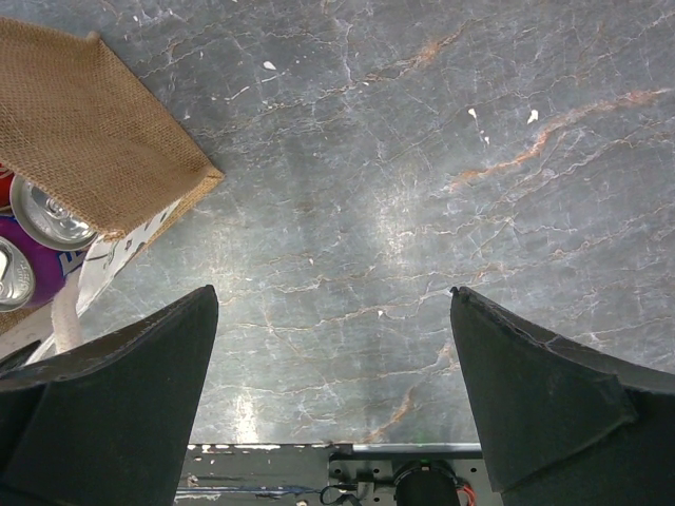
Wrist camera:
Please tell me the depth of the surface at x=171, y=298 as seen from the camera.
The depth of the surface at x=171, y=298 is 0.379 m.
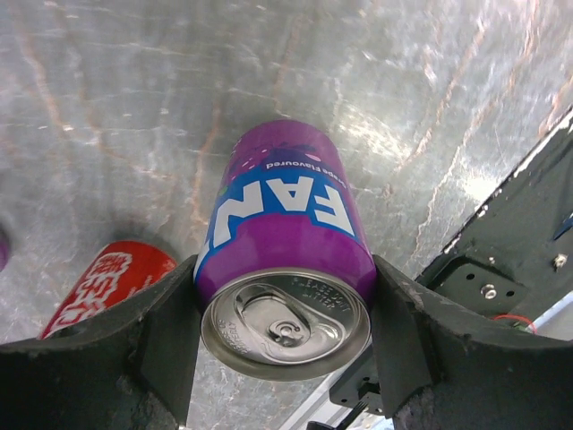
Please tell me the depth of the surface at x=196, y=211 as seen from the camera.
The depth of the surface at x=196, y=211 is 0.233 m.
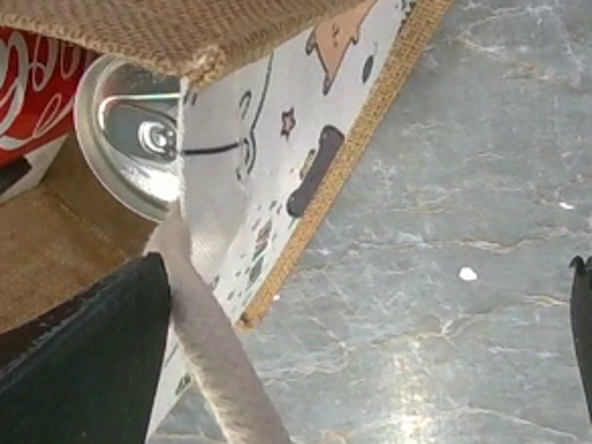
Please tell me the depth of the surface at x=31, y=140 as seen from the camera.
The depth of the surface at x=31, y=140 is 0.238 m.
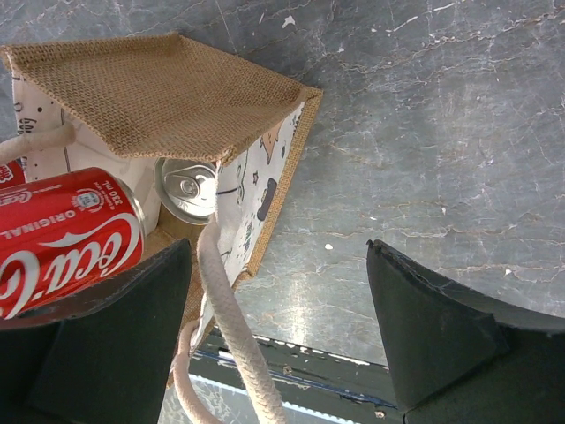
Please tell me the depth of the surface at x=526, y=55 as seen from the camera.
The depth of the surface at x=526, y=55 is 0.225 m.
